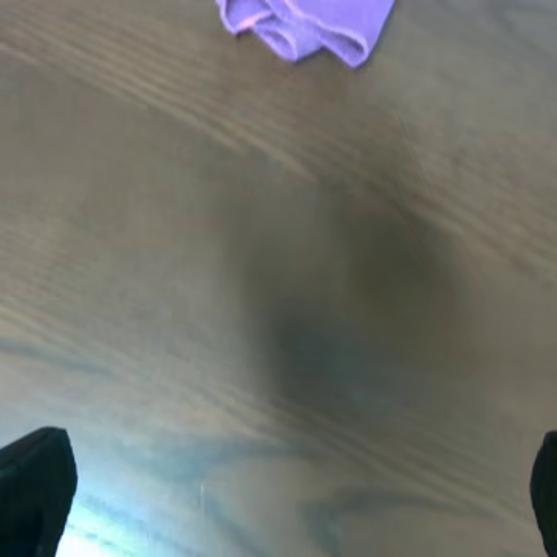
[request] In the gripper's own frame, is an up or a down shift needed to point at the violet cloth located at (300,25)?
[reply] Up.
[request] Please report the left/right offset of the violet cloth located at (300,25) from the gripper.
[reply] Right 1 mm.
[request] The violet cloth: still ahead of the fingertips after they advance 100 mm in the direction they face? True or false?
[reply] True.
